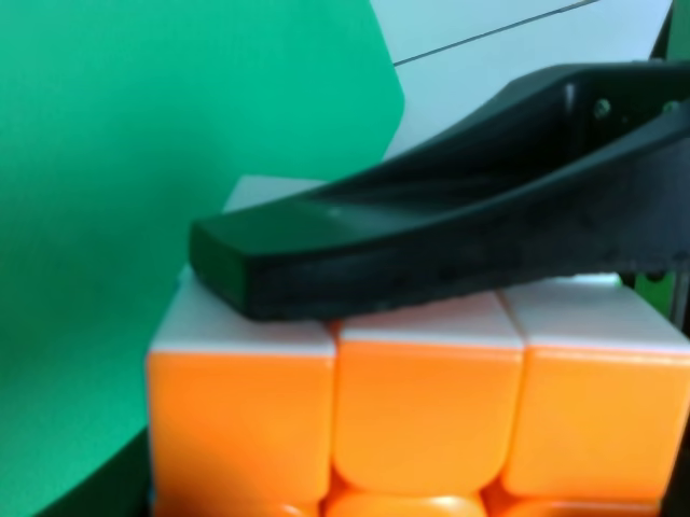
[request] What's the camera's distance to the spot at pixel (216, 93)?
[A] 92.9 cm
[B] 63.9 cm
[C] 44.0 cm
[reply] [C]
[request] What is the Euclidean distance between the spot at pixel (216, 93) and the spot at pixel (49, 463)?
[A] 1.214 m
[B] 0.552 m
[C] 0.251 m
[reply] [C]
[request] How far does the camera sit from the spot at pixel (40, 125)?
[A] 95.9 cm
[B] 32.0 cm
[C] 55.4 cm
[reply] [B]
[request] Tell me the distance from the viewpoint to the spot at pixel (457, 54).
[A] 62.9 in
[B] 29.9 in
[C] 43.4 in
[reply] [B]
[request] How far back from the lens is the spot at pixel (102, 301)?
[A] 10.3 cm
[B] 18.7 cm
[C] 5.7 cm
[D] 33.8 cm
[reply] [D]
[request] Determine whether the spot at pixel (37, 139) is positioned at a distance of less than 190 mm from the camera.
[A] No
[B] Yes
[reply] [A]
